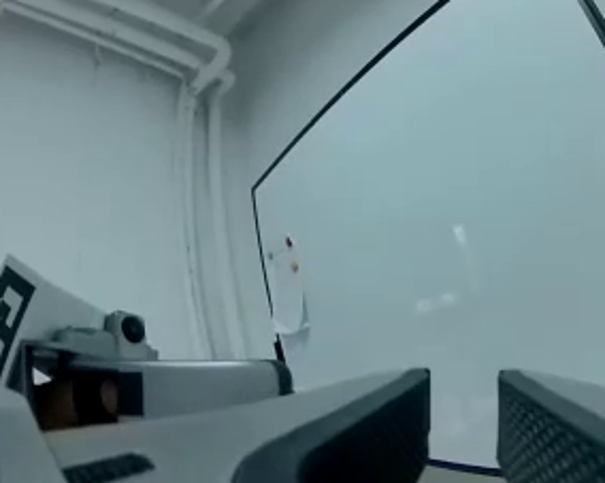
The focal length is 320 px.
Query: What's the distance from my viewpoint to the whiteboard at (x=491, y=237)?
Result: ~17.2in
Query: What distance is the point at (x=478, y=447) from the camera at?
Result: ~18.9in
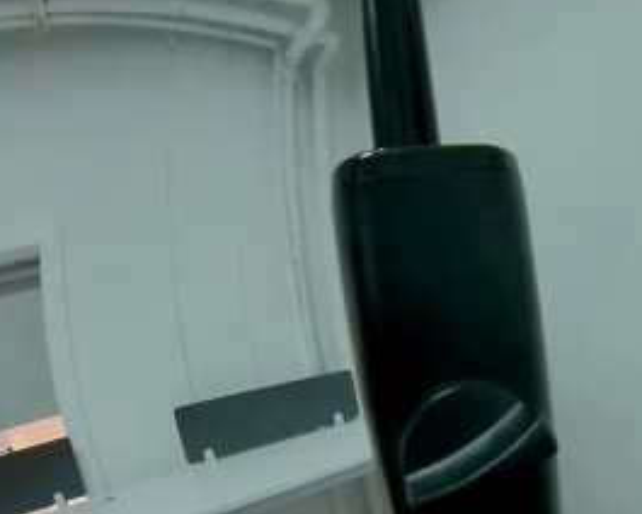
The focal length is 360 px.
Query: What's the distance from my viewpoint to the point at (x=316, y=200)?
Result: ~82.2in
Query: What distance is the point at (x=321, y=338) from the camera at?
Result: ~73.7in
